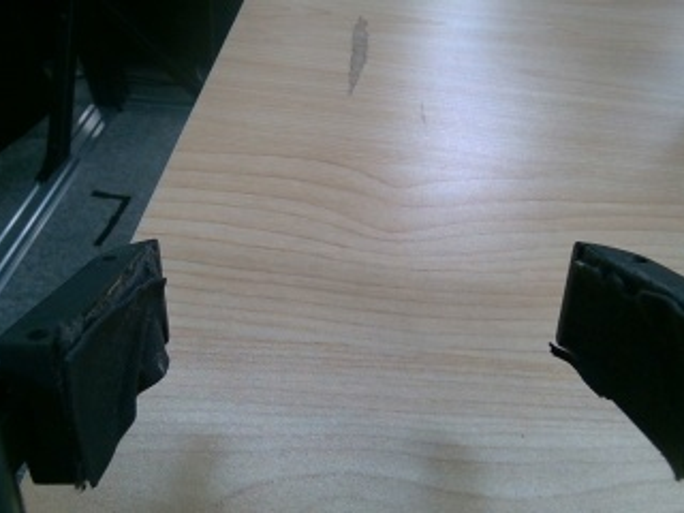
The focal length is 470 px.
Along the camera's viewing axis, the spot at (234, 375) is 12.5cm out.
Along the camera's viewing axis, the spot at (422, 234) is 16.9cm out.
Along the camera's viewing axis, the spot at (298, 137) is 20.1cm out.
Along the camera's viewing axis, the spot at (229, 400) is 12.0cm out.
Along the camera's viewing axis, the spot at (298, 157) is 19.2cm out.
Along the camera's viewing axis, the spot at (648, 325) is 8.0cm out.
